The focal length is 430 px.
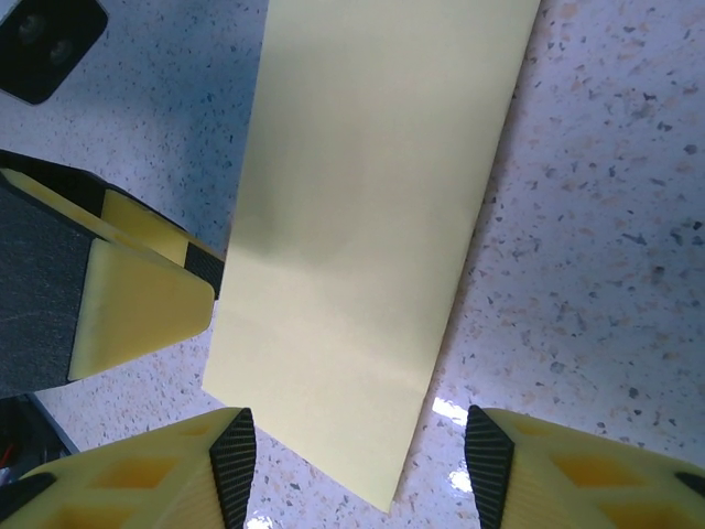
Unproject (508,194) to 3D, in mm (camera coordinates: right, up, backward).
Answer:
(44, 21, -124)

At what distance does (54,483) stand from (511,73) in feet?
0.452

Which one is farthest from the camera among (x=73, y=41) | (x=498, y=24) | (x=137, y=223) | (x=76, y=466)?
(x=137, y=223)

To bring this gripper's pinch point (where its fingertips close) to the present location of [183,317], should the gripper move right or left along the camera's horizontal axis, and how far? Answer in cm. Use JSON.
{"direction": "left", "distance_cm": 5.0}

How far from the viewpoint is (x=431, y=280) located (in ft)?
0.447

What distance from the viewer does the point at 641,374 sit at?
0.342 feet

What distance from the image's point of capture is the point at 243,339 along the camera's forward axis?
0.632ft

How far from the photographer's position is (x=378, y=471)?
153 mm

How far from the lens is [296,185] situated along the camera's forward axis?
6.76 inches

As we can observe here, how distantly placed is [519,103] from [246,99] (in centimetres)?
12.5

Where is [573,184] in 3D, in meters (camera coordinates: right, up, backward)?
(0.058, 0.022, -0.113)

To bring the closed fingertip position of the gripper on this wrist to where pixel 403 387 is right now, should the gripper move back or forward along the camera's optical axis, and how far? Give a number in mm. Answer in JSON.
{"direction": "forward", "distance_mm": 51}

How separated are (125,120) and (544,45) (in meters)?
0.252

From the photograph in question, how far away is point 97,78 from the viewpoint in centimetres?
29.6

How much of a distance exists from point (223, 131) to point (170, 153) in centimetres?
4.9

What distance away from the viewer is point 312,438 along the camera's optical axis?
0.165 meters

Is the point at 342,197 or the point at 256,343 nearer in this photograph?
the point at 342,197

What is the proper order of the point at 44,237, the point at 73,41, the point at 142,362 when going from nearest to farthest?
the point at 44,237 → the point at 73,41 → the point at 142,362

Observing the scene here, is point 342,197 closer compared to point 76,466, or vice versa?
point 76,466

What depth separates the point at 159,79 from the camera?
0.244 metres

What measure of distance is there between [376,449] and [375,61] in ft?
0.449

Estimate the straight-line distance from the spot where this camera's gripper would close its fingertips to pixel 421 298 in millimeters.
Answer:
54

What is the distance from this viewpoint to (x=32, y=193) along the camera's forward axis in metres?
0.104

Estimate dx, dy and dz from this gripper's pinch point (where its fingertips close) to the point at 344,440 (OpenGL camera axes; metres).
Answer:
(-0.005, -0.028, -0.065)

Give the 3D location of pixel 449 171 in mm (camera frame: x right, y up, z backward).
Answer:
(29, 30, -131)

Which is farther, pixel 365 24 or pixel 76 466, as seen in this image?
pixel 365 24

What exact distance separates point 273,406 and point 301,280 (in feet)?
0.177
